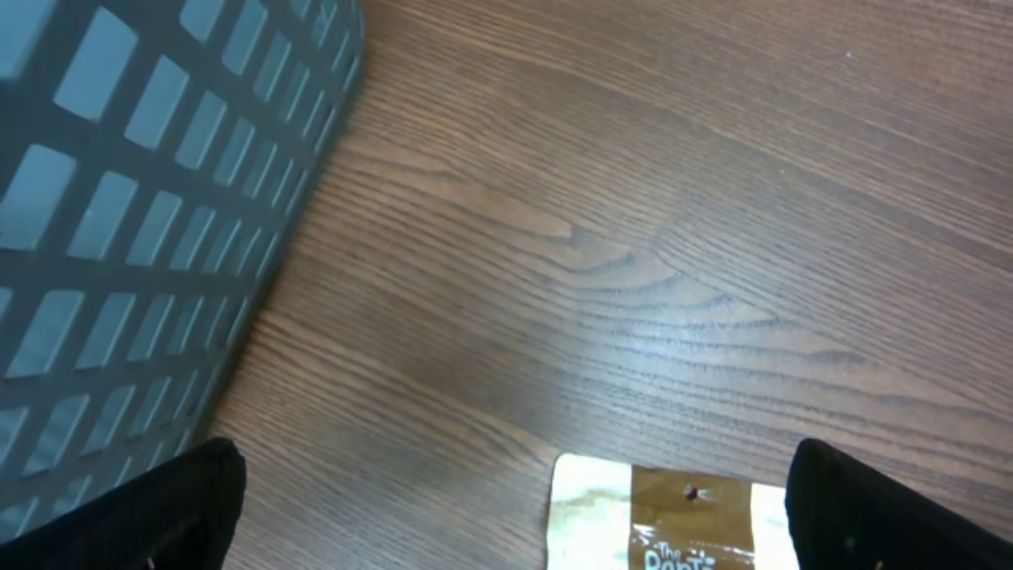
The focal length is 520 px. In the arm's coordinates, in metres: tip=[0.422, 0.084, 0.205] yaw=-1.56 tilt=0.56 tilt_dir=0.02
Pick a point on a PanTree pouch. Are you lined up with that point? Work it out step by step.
PanTree pouch: at (638, 516)
Spot straight below the gripper: (507, 380)
Gap right in the image ~ 0.073 m
Gap up in the image ~ -0.073 m
Image right, in the arm's axes = (cos(yaw), sin(yaw)) = (cos(-1.56), sin(-1.56)) = (0.011, -1.000)
Image up, in the arm's axes = (-sin(yaw), cos(yaw)) = (1.000, 0.011)
Move = gap right * image right + gap up * image up = 0.073 * (0.011, -1.000) + (-0.073) * (1.000, 0.011) = (-0.072, -0.074) m
Target = tip + move = (0.422, 0.084) + (-0.072, -0.074) = (0.350, 0.010) m
Distance to move = sqrt((-0.072)**2 + (-0.074)**2) = 0.103 m
Lined up (within 0.02 m)? 0.103 >= 0.02, so no
